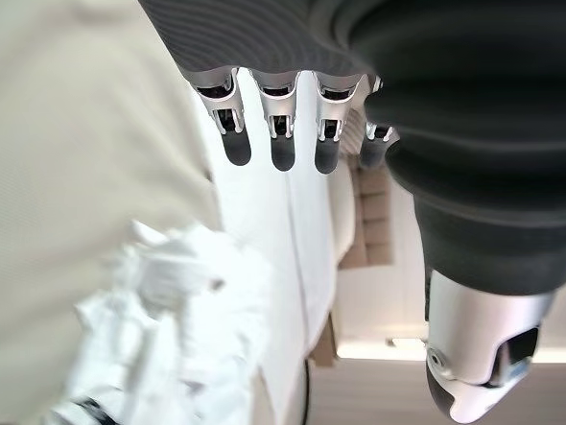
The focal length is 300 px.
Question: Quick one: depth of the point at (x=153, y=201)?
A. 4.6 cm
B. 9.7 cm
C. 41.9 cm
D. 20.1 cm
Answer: C

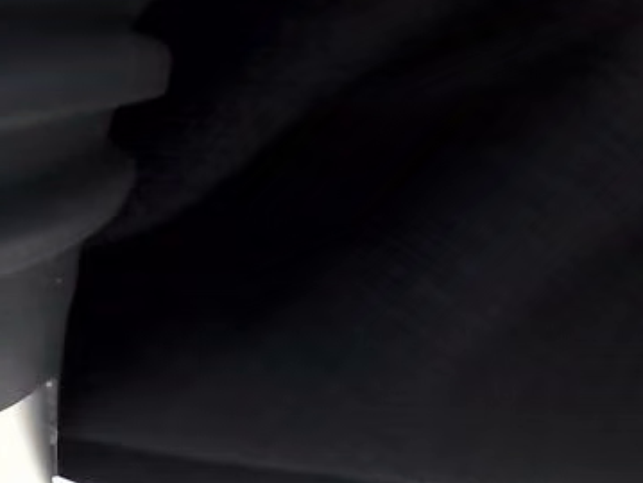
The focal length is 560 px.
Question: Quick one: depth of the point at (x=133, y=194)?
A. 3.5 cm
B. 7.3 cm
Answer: B

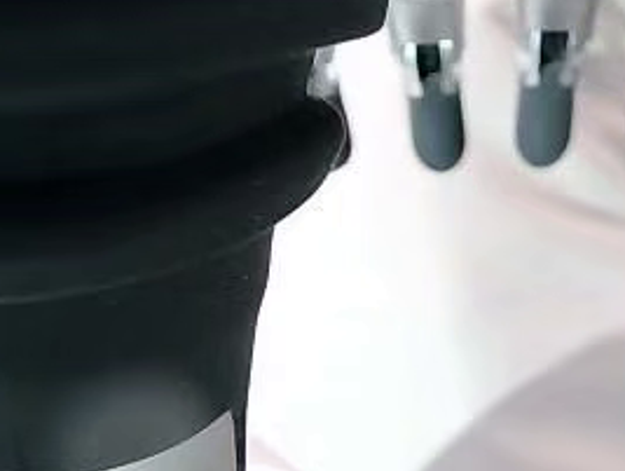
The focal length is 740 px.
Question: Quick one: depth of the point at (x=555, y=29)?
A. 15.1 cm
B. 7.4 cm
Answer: A

